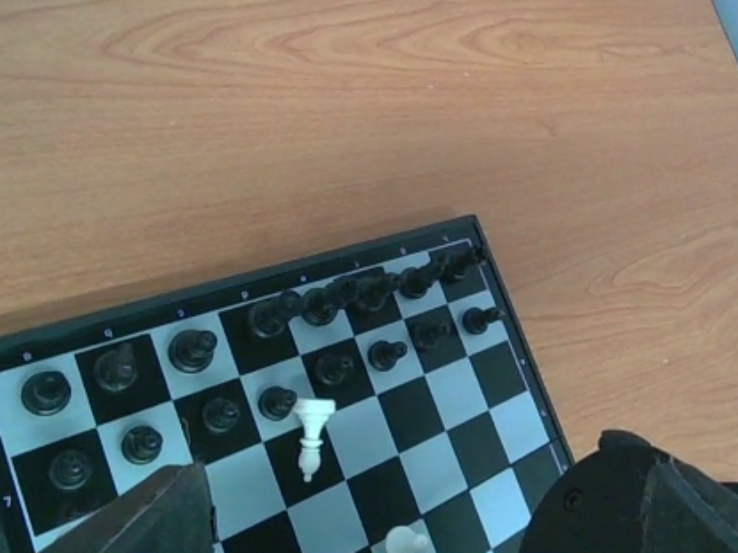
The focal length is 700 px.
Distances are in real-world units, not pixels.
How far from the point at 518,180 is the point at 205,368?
255 millimetres

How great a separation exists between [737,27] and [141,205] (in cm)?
68.6

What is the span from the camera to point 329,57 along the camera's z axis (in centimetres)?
42.4

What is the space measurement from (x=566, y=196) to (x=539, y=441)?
18.3 centimetres

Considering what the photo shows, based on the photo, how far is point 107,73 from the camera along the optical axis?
14.00 inches

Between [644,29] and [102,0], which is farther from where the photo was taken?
[644,29]

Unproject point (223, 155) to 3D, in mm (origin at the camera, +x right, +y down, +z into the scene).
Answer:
(-76, -64, 373)

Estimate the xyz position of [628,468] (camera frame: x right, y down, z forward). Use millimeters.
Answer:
(64, 47, 168)

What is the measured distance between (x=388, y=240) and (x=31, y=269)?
0.574 ft

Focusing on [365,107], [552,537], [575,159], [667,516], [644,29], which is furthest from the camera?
[644,29]

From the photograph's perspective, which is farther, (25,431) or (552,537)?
(25,431)

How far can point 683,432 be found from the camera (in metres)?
0.475

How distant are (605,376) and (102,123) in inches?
13.33

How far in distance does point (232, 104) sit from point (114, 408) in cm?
17.4

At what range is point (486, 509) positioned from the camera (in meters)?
0.366

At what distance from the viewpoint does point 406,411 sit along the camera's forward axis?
0.361m

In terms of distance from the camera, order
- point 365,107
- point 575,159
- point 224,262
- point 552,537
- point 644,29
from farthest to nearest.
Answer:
point 644,29, point 575,159, point 365,107, point 224,262, point 552,537

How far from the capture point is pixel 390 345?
1.148 ft

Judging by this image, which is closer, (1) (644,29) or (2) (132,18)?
(2) (132,18)

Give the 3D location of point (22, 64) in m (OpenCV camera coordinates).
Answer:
(-0.163, -0.100, 0.337)

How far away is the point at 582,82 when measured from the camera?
0.535 metres

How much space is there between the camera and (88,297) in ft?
1.057

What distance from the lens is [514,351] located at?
0.406 metres
